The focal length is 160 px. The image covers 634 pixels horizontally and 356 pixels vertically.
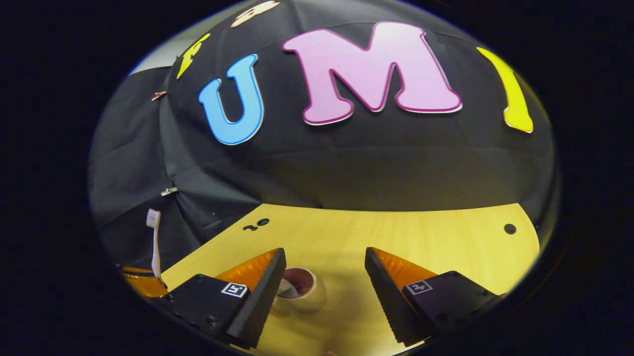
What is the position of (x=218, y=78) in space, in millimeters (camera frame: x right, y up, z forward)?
(-339, 399, 344)

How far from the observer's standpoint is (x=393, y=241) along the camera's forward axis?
1.164ft

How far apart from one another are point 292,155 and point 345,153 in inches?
6.09

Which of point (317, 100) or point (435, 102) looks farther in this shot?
point (317, 100)

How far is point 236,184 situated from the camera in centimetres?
65.7

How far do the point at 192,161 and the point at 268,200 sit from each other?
48.7 centimetres

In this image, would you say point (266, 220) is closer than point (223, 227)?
Yes

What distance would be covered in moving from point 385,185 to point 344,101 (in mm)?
267

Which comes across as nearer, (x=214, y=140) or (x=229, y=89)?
(x=229, y=89)

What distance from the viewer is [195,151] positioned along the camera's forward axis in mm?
601

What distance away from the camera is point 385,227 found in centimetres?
42.0

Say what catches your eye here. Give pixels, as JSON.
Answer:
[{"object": "toothbrush", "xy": [154, 242]}, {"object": "beige cup", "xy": [307, 291]}, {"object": "toothpaste", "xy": [286, 288]}]

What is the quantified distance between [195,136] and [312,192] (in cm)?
60.0

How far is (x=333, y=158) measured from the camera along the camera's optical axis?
0.41 m

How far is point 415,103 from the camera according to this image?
0.793 ft

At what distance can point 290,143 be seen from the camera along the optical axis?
1.378ft

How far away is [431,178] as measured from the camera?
33.6 centimetres

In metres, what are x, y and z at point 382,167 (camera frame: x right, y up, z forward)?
(0.160, 0.042, 0.375)
